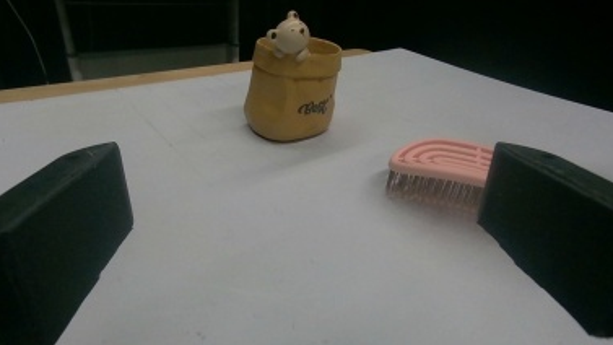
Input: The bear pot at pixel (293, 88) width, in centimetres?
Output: 7.4 cm, roughly.
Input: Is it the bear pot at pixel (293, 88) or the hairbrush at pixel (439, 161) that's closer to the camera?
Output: The hairbrush, I think.
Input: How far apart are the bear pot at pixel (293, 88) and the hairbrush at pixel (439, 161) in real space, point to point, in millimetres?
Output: I'd say 127 mm.
